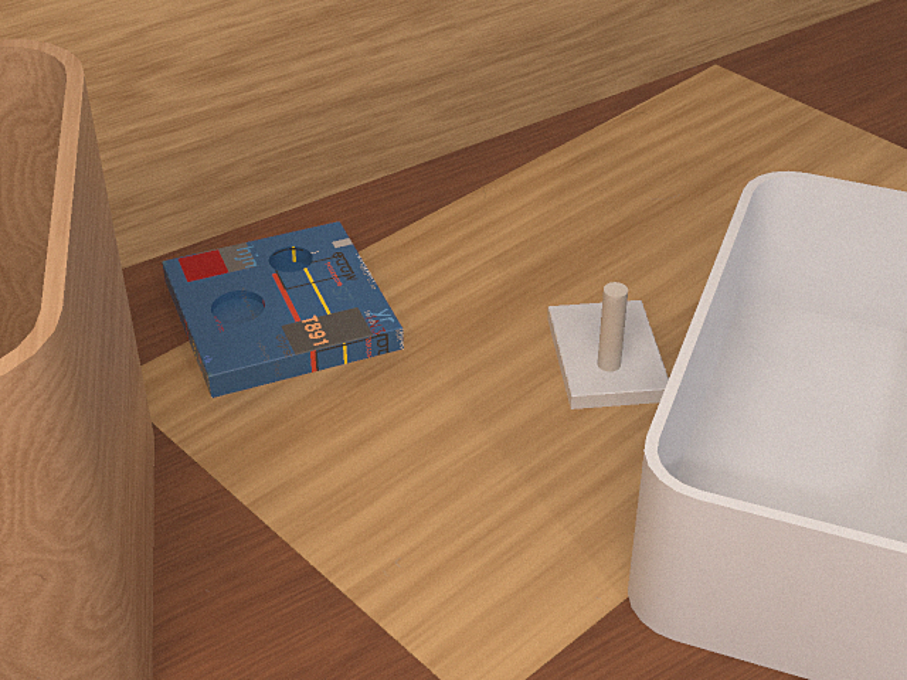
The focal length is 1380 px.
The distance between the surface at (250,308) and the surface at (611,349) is 17.4 centimeters.
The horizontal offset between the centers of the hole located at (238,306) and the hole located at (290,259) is 4.4 centimeters.
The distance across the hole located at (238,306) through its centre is 2.5 centimeters.
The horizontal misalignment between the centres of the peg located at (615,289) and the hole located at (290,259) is 16.8 centimeters.
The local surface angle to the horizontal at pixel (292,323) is 0°.
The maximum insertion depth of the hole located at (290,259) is 1.0 centimeters.
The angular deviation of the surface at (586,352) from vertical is 90°.
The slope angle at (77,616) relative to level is 90°.
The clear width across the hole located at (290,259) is 2.2 centimeters.
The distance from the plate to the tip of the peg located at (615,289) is 4.2 centimeters.
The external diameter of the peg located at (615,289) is 1.1 centimeters.
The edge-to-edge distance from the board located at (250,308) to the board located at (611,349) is 7.0 centimeters.
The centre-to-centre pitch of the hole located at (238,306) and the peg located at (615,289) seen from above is 17.6 centimeters.
